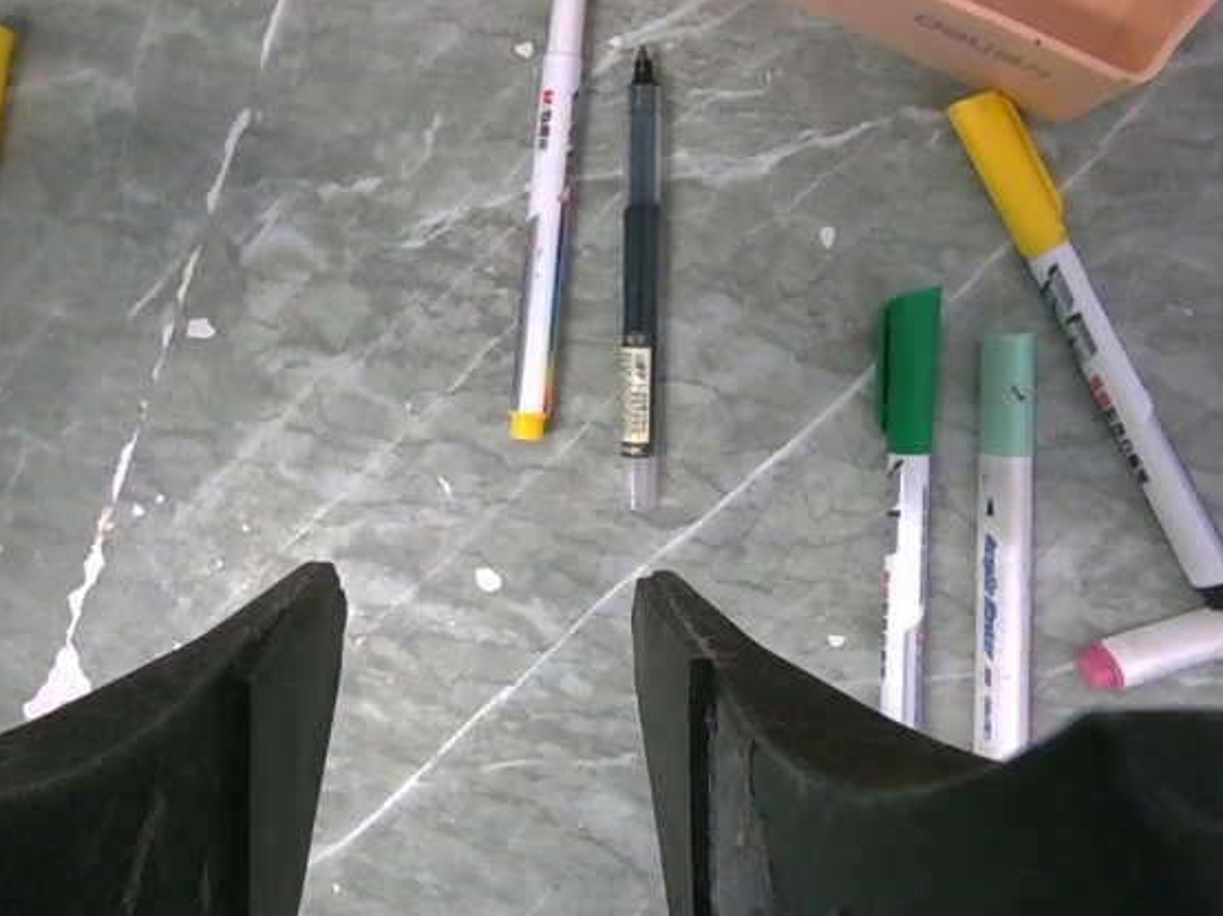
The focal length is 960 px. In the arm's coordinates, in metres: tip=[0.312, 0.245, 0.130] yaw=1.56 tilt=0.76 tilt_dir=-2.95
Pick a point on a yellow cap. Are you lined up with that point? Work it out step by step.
Yellow cap: at (985, 120)
Spot straight below the gripper: (589, 482)
Gap right in the picture: about 0.095 m
Gap up in the picture: about 0.091 m
Picture right, in the arm's axes = (cos(yaw), sin(yaw)) = (cos(1.56), sin(1.56)) = (0.011, 1.000)
Picture up, in the arm's axes = (-sin(yaw), cos(yaw)) = (-1.000, 0.011)
Move = gap right * picture right + gap up * picture up = 0.095 * (0.011, 1.000) + 0.091 * (-1.000, 0.011) = (-0.090, 0.096) m
Goal = tip + move = (0.312, 0.245) + (-0.090, 0.096) = (0.222, 0.341) m
Distance to move = sqrt((-0.090)^2 + 0.096^2) = 0.132 m
Lined up (within 0.02 m)? 0.132 >= 0.02, so no
